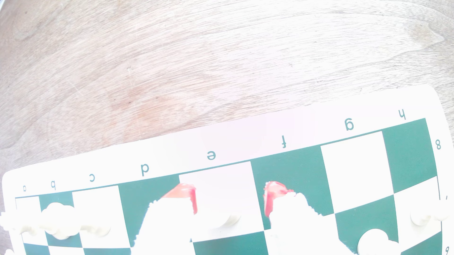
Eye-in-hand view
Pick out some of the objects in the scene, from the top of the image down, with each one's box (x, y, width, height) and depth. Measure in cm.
- green white chessboard: [3, 86, 451, 169], 14.3 cm
- white chess piece: [410, 200, 42, 26], 13.2 cm
- white chess piece: [39, 203, 71, 37], 13.8 cm
- white chess piece: [194, 209, 47, 20], 14.4 cm

